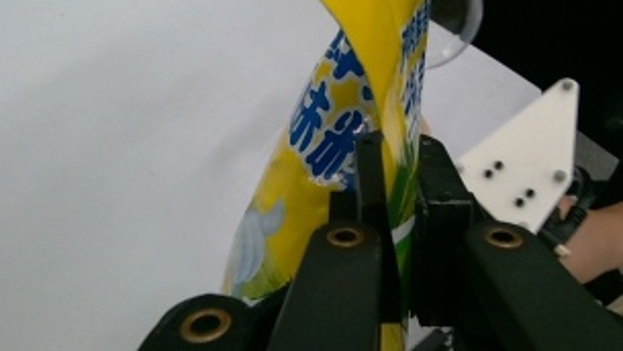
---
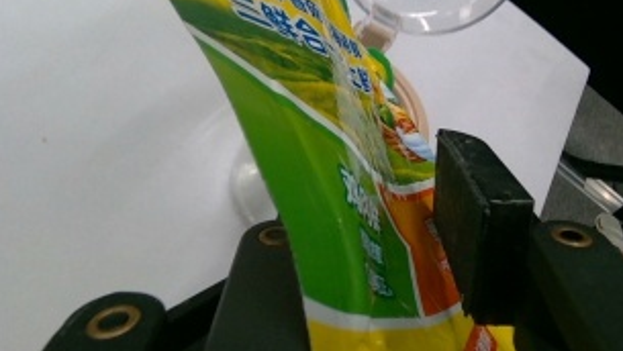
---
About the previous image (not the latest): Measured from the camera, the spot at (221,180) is 33.8 centimeters away.
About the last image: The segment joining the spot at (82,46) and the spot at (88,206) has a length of 10.1 centimeters.
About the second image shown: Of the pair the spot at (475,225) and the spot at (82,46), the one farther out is the spot at (82,46).
